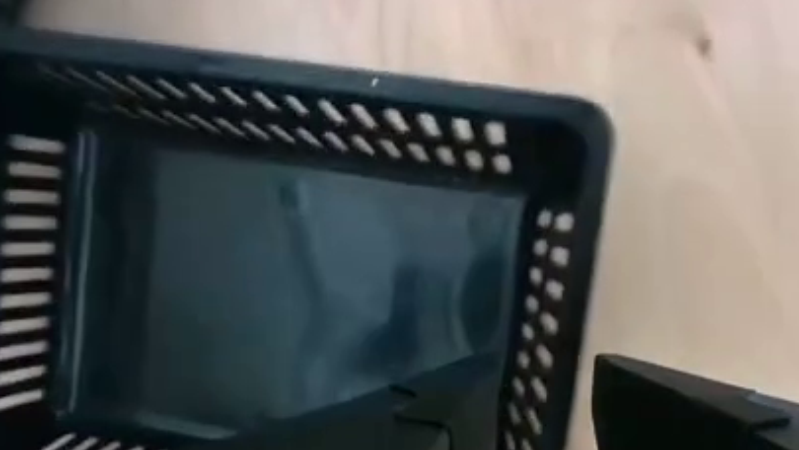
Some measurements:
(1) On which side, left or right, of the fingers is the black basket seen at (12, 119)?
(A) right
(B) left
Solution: B
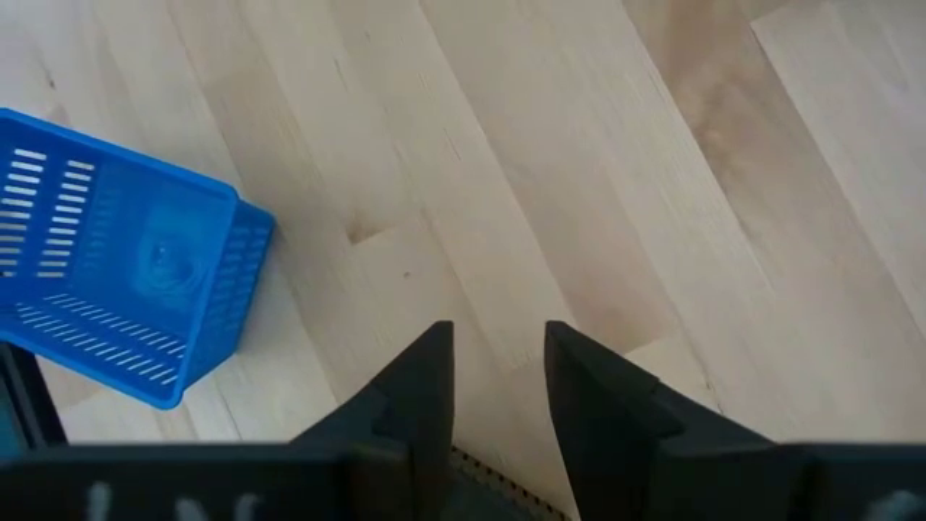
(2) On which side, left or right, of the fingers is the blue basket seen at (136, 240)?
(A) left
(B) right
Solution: A
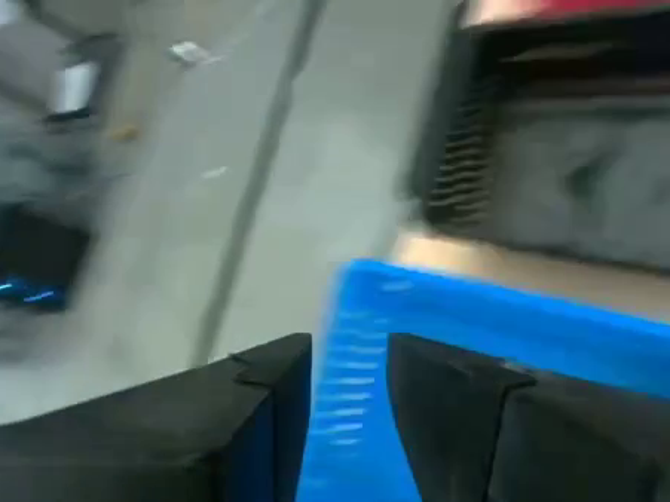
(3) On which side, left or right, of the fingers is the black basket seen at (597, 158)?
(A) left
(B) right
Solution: B
